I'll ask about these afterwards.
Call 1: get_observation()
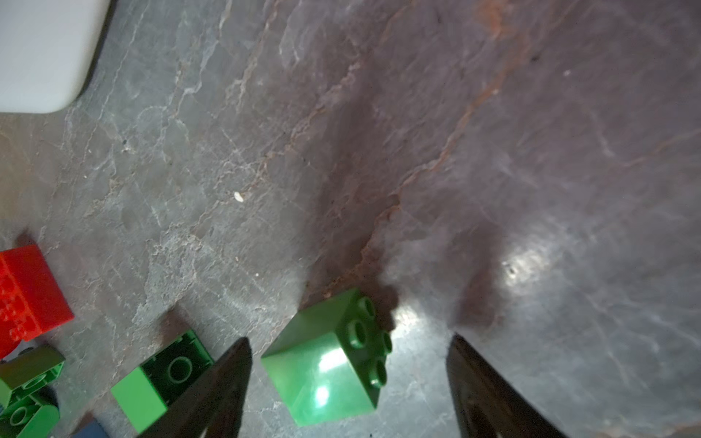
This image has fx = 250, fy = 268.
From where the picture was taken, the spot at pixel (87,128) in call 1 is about 15.1 centimetres away.
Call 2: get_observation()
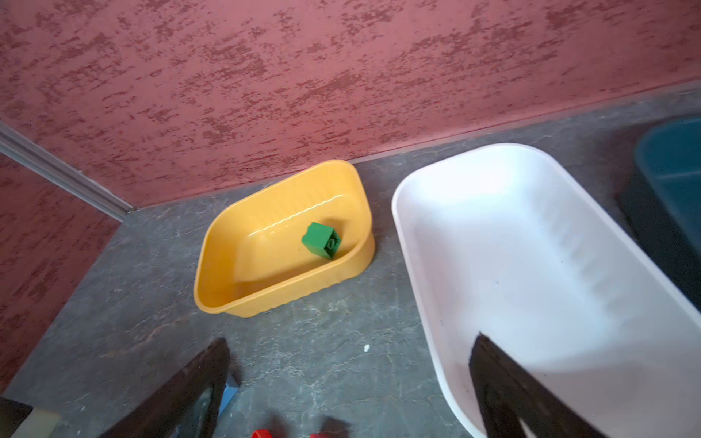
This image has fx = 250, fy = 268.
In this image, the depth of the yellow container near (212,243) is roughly 36.7 centimetres.
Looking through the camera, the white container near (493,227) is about 28.6 centimetres away.
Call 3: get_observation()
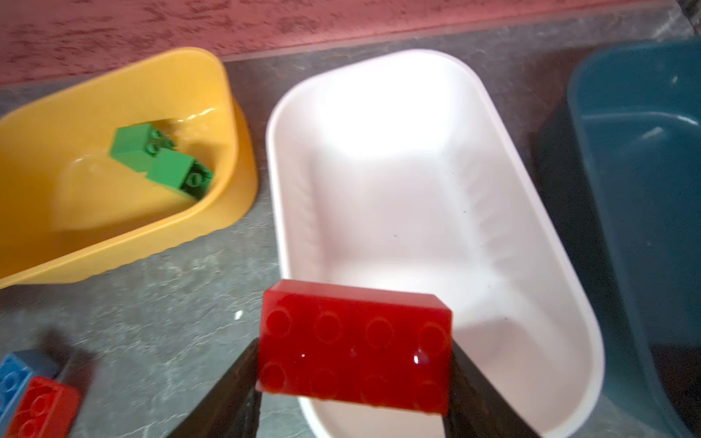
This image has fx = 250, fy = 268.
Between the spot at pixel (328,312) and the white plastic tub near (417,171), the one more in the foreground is the spot at pixel (328,312).
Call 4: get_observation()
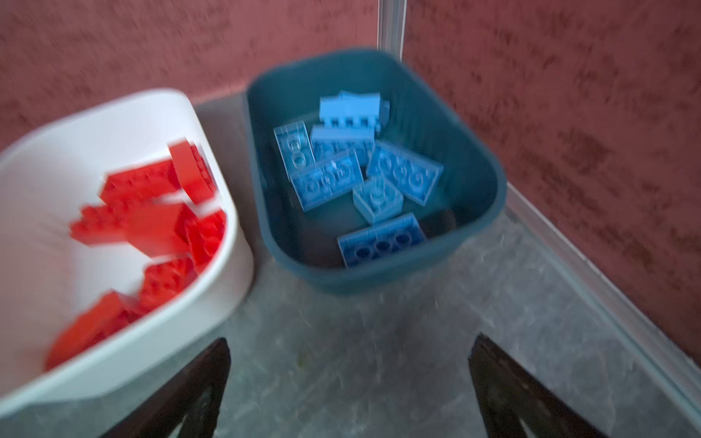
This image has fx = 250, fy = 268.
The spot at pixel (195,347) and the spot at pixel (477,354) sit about 18.7 centimetres from each other.
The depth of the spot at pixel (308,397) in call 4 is 15.8 centimetres.
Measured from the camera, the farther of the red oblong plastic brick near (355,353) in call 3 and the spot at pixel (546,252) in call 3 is the spot at pixel (546,252) in call 3.
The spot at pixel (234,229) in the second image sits 40.0 centimetres from the camera.
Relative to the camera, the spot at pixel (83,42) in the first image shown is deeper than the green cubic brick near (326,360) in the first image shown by 3.3 centimetres.
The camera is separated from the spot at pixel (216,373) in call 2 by 8.8 centimetres.
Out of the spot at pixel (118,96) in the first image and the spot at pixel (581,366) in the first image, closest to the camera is the spot at pixel (581,366) in the first image.
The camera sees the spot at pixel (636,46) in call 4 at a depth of 16.8 centimetres.
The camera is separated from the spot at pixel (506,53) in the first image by 8.2 centimetres.
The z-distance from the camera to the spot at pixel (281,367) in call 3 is 7.9 centimetres.
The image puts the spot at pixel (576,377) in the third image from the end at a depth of 19.8 centimetres.
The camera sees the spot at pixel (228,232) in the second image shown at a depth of 39.4 centimetres.
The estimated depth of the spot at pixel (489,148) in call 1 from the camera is 8.8 centimetres.
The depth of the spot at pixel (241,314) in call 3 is 21.6 centimetres.
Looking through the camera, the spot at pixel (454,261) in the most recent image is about 20.2 centimetres away.
